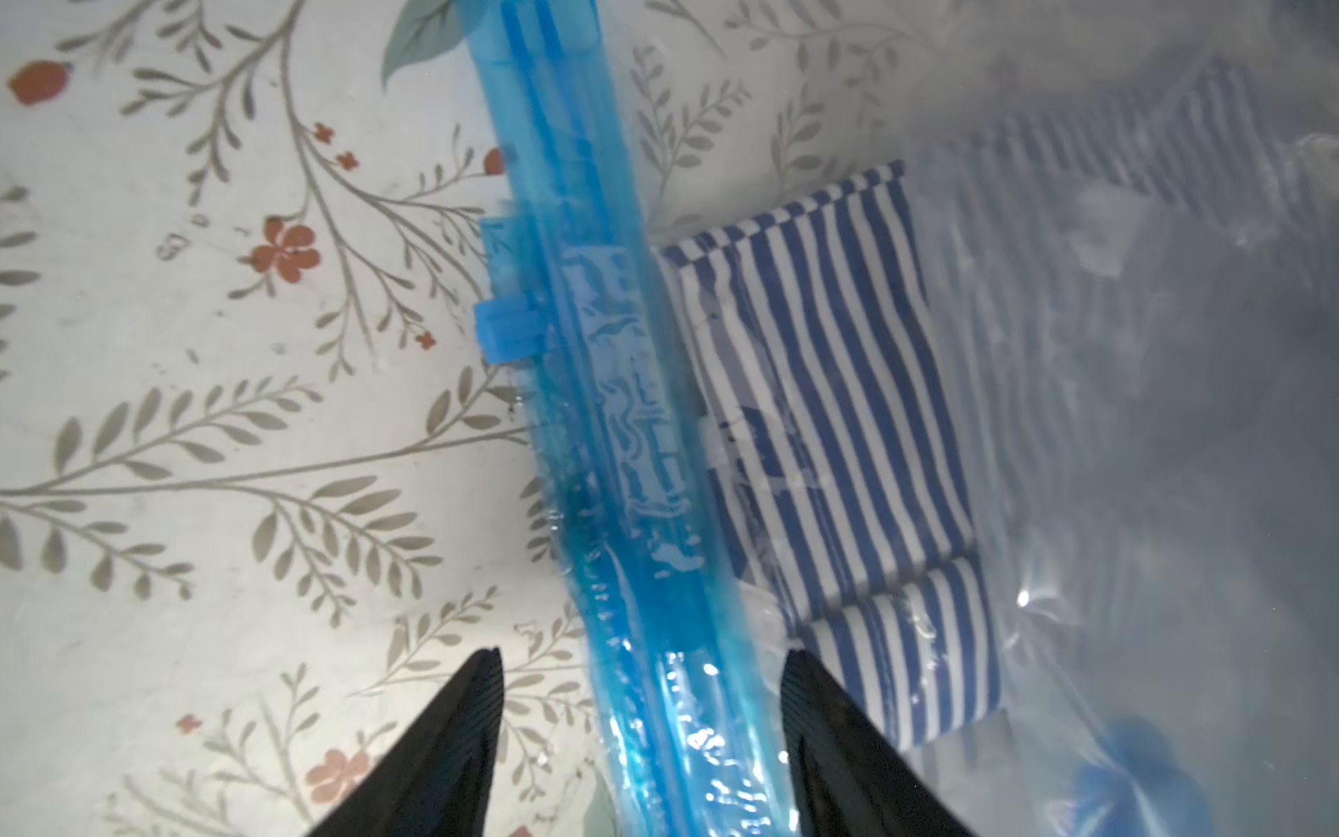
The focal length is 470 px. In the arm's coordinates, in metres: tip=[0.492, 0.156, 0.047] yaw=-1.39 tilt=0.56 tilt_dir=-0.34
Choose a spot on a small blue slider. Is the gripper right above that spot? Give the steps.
Small blue slider: at (503, 333)
Where the gripper would land: (623, 625)
Error right in the picture ≈ -0.030 m
Error up in the picture ≈ 0.068 m
Picture right, in the arm's axes = (cos(yaw), sin(yaw)) = (cos(-1.39), sin(-1.39)) = (0.180, -0.984)
Picture up, in the arm's axes = (-sin(yaw), cos(yaw)) = (0.984, 0.180)
Move = error right × picture right + error up × picture up = -0.030 × (0.180, -0.984) + 0.068 × (0.984, 0.180) = (0.062, 0.042) m
Goal = tip + move = (0.492, 0.156) + (0.062, 0.042) = (0.554, 0.198) m
Length of the move = √(0.062² + 0.042²) = 0.075 m
Lined up (within 0.02 m)? 0.075 ≥ 0.02, so no
